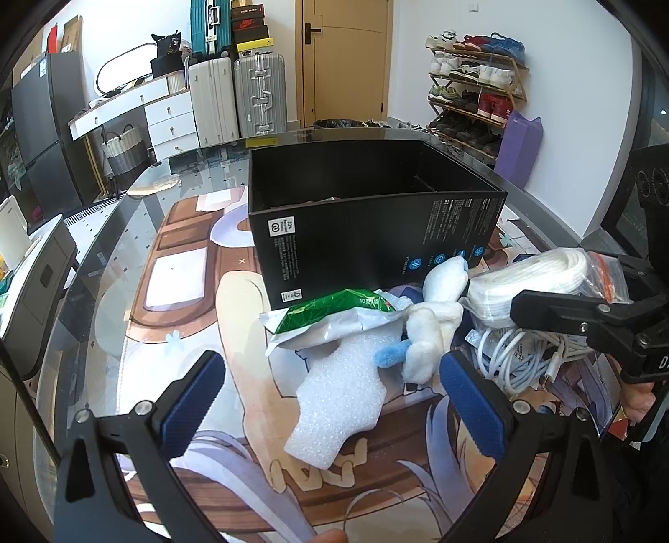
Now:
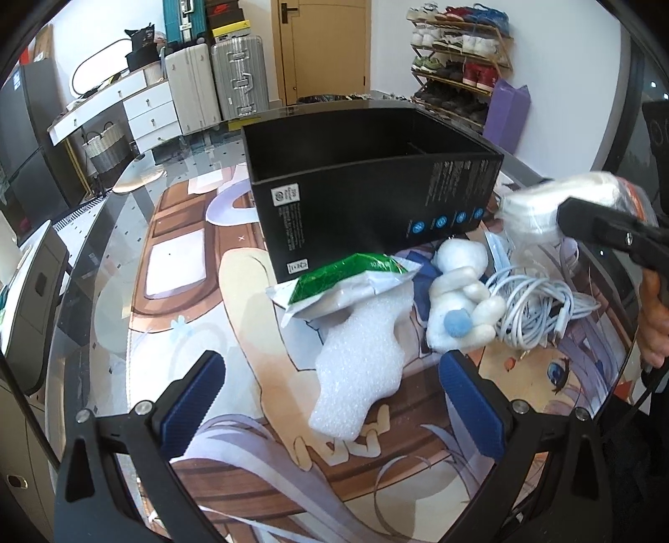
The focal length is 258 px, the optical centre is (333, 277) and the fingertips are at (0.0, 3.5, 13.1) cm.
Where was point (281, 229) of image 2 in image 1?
[277, 259]
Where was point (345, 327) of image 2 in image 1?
[329, 360]
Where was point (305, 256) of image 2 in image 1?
[299, 286]
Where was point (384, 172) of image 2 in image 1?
[383, 208]
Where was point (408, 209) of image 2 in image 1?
[405, 245]
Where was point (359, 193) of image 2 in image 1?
[356, 228]
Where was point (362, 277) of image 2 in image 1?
[351, 313]
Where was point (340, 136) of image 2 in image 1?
[347, 167]
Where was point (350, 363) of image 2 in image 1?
[330, 396]
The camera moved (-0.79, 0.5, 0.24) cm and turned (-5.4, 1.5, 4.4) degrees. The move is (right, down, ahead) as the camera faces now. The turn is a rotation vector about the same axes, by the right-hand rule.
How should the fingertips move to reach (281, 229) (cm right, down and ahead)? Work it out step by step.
Same point in image 1: (277, 259)
Lens distortion: small
Without the rotation = (277, 259) rotated by (5.4, -1.5, -4.4) degrees = (267, 239)
Shift in x = 267 − 281 = -14 px
Pixels from centre = 267 − 333 = -66 px
Depth = (focal length × move right − pixels from centre × move ahead) / shift = (258 × (-0.79) − (-66) × 0.24) / (-14) = (-203.82 − (-15.84)) / (-14) = -187.98 / (-14) = 13.4 cm
Right of the camera = (x − centre x) × depth / focal length = (281 − 333) × 13.4 / 258 = -2.7 cm
Down from the camera = (y − centre y) × depth / focal length = (229 − 277) × 13.4 / 258 = -2.5 cm
From the fingertips = (right, down, depth) − fingertips = (-2.7, -2.5, 13.4) − (0.0, 3.5, 13.1) = (-2.7, -6.0, 0.3) cm
Between the fingers? no
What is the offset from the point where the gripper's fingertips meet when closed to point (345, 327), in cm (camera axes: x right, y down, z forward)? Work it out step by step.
Same point in image 1: (329, 360)
Lens distortion: small
Without the rotation = (329, 360) rotated by (5.4, -1.5, -4.4) degrees = (328, 334)
Shift in x = 328 − 345 = -17 px
Pixels from centre = 328 − 333 = -5 px
Depth = (focal length × move right − pixels from centre × move ahead) / shift = (258 × (-0.79) − (-5) × 0.24) / (-17) = (-203.82 − (-1.2)) / (-17) = -202.62 / (-17) = 11.9 cm
Right of the camera = (x − centre x) × depth / focal length = (345 − 333) × 11.9 / 258 = 0.6 cm
Down from the camera = (y − centre y) × depth / focal length = (327 − 277) × 11.9 / 258 = 2.3 cm
From the fingertips = (right, down, depth) − fingertips = (0.6, 2.3, 11.9) − (0.0, 3.5, 13.1) = (0.6, -1.2, -1.2) cm
Between the fingers? maybe
